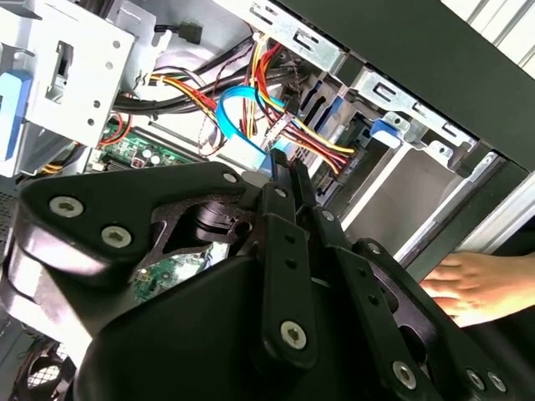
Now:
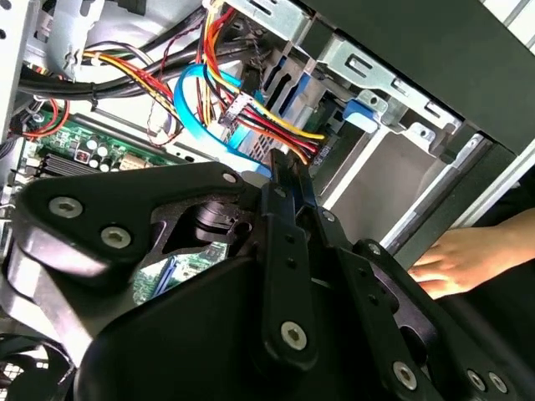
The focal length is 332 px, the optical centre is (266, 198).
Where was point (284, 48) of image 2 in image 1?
[320, 74]
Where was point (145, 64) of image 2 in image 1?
[198, 85]
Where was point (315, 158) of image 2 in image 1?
[345, 168]
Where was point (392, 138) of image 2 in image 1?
[414, 153]
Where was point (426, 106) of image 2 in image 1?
[444, 126]
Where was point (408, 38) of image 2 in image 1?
[426, 70]
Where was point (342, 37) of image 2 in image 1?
[371, 69]
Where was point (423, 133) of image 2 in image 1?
[442, 150]
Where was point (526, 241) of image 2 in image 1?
out of view
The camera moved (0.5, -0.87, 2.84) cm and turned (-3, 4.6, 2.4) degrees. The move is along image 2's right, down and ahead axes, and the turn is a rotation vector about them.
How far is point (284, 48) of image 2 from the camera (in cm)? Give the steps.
In image 1: (320, 74)
Lens distortion: small
Corrected for the turn = (320, 74) rotated by (3, -4.6, -2.4) degrees = (288, 53)
Shift in y = 53 - 48 = 5 px, too small to triangulate
Depth ≈ 23.7 cm
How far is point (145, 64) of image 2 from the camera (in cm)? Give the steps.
In image 1: (198, 85)
Lens distortion: small
Corrected for the turn = (198, 85) rotated by (3, -4.6, -2.4) degrees = (163, 66)
Shift in x = 163 - 145 = 18 px
Pixels from centre = 163 - 266 = -103 px
Depth = (focal length * move right - pixels from centre * move ahead) / shift = (332 * 0.5 - (-103) * 2.84) / 18 = (166 - (-292.52)) / 18 = 458.52 / 18 = 25.5 cm
